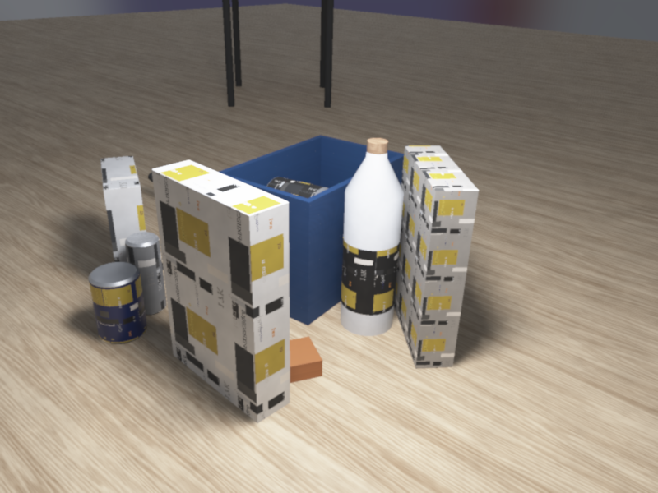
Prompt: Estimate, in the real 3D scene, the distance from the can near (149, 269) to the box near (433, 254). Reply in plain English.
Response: roughly 0.46 metres

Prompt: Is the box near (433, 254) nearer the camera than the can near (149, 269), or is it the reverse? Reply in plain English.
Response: I'd say the box.

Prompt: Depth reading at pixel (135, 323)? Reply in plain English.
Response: Roughly 0.91 metres.

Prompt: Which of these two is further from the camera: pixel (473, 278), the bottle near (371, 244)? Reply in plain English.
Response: Pixel (473, 278), I'd say.

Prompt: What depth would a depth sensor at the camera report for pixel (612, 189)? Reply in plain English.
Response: 1.58 metres from the camera.

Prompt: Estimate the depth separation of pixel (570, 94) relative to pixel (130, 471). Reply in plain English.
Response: Around 1.96 metres deeper.

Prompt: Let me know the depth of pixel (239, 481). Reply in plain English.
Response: Somewhere near 0.68 metres.

